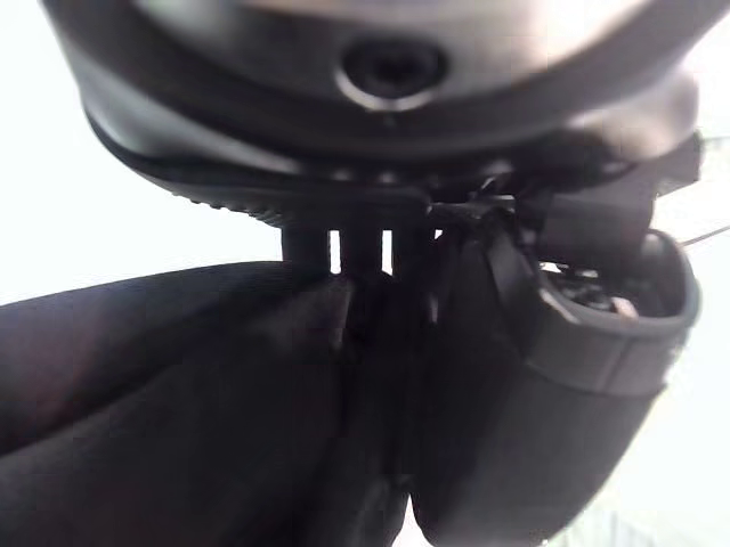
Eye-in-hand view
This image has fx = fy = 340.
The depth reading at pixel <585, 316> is 1.7 in.
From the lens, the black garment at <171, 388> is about 2.4 in away.
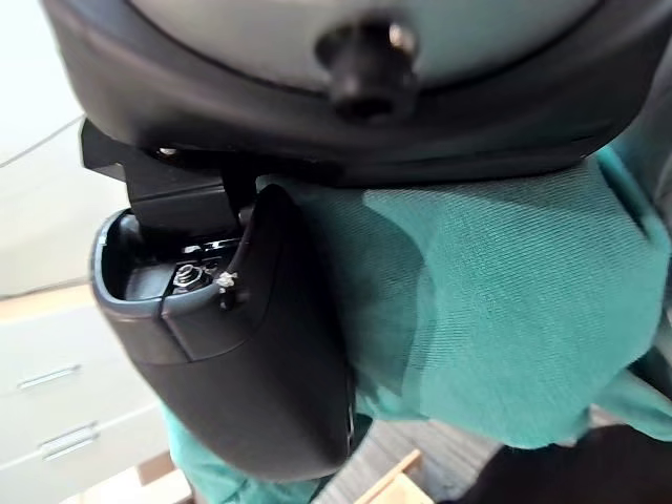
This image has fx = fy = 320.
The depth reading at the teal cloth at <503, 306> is 3.0 in.
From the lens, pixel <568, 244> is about 2.8 in away.
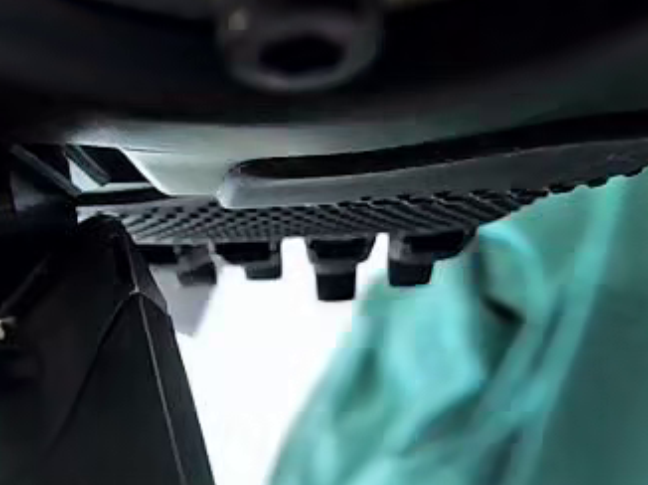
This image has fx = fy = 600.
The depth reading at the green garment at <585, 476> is 5.6 in.
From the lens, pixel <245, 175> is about 2.9 in away.
